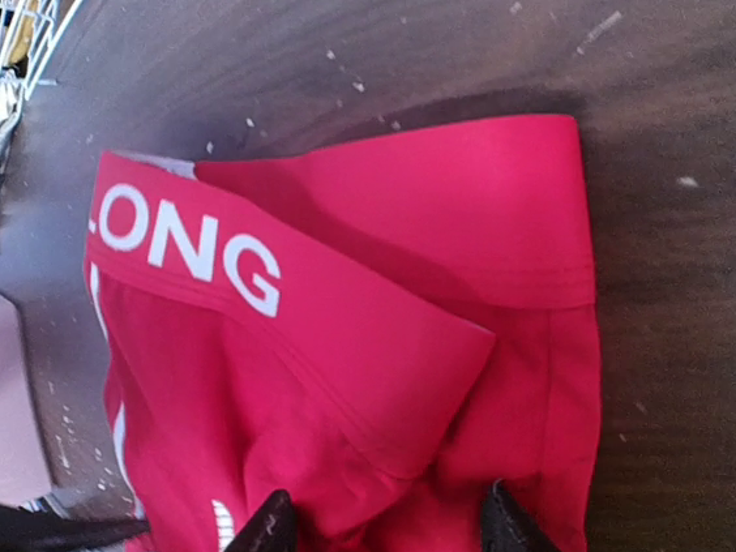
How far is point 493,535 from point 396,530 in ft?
0.088

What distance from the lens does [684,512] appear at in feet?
0.221

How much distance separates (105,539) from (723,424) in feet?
0.731

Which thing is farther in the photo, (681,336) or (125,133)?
(125,133)

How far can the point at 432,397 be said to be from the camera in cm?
8.7

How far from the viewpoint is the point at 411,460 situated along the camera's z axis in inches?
3.55

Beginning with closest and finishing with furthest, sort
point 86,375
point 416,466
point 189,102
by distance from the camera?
point 416,466
point 189,102
point 86,375

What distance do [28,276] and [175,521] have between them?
12.12 inches

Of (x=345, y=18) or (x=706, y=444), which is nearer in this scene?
(x=706, y=444)

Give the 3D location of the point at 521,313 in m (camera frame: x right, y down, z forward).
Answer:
(0.030, 0.007, 0.083)

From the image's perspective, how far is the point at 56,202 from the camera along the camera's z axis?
250 millimetres

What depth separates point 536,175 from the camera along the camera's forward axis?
0.078 meters

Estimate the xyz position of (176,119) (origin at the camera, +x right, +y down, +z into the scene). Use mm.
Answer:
(-74, -60, 152)

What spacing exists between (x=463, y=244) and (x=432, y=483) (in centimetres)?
5.4

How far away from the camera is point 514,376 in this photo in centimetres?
8.4

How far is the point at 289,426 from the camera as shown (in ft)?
0.347

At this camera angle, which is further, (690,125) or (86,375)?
(86,375)

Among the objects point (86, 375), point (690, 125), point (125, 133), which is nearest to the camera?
point (690, 125)

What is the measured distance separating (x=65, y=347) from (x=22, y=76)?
30.4 cm

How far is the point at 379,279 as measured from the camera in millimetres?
91

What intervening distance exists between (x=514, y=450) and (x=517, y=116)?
6.8 centimetres

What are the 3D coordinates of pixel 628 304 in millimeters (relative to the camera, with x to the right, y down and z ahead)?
(49, 6, 74)

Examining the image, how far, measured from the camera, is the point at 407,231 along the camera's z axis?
3.66 inches
